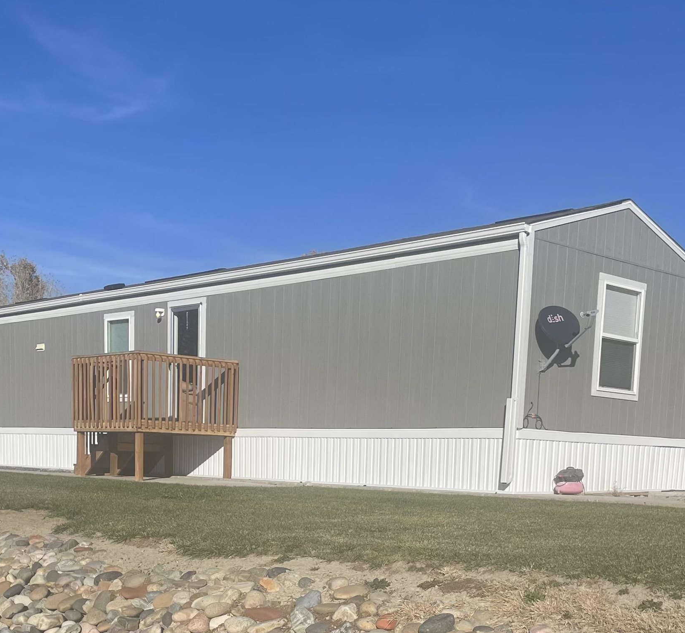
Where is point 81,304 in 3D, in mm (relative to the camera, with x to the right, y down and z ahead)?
(-4093, -189, 14215)

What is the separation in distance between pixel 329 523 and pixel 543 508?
202 cm

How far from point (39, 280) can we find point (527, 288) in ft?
117

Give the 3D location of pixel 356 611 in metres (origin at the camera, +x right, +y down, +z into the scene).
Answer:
(0.07, 1.51, 4.62)

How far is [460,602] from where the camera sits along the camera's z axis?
14.8ft

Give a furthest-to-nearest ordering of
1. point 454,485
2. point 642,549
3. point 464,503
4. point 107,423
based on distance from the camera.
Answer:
point 107,423
point 454,485
point 464,503
point 642,549

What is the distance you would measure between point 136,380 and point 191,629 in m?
6.97

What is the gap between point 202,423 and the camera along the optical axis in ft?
39.5

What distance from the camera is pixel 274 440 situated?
1184cm

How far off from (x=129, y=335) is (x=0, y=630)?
8.32 metres

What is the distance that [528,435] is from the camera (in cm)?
979

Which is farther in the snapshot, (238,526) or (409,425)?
(409,425)

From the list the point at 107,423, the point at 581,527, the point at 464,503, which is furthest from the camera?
the point at 107,423

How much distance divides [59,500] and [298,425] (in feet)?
13.0

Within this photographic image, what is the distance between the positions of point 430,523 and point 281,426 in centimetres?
548

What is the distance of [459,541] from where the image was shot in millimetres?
5671

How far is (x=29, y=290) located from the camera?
40.9 meters

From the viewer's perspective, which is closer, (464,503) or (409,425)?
(464,503)

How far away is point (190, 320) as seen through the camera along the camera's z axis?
13071 millimetres

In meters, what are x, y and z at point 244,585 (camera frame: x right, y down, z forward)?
(-0.56, 1.54, 5.14)

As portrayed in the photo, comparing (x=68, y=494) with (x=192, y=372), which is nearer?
(x=68, y=494)

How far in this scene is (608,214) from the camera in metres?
10.6

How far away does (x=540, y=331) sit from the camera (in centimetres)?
984
